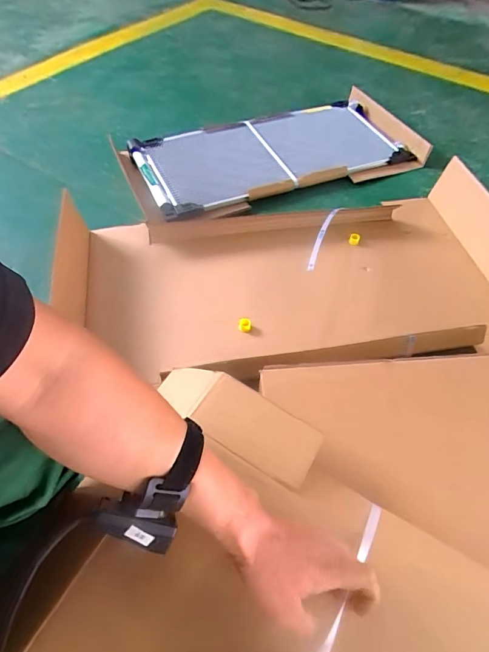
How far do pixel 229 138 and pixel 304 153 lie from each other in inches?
10.20

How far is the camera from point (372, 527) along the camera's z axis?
0.45 metres

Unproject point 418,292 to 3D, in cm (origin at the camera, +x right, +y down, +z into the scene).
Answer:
(36.1, -7.0, 82.6)

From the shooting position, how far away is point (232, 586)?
0.40 m

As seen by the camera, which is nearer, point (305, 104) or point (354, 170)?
point (354, 170)

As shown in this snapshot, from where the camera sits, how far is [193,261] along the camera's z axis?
34.96 inches

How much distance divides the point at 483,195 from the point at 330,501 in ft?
2.44

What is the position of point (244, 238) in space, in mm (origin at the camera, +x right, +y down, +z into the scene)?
(1, -206, 934)

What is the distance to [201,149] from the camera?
3.579 ft

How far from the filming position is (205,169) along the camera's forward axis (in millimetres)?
1076

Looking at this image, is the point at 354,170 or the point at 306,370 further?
the point at 354,170

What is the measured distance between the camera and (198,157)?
1.09m

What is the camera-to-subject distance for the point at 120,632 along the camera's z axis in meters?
0.39

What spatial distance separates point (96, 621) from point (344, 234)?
853 millimetres

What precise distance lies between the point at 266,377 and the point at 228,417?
0.12m

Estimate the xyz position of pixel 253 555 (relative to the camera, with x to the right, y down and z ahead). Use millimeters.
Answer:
(8, 200, 347)

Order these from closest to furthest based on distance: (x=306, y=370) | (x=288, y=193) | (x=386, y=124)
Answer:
(x=306, y=370) → (x=288, y=193) → (x=386, y=124)

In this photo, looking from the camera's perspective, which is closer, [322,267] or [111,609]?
[111,609]

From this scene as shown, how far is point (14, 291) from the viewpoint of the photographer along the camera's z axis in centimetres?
41.0

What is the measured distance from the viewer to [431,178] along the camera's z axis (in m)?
1.06

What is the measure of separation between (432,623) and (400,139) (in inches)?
43.67

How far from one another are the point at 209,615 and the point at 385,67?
1664 mm

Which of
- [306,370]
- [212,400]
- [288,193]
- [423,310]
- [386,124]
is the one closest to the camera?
[212,400]
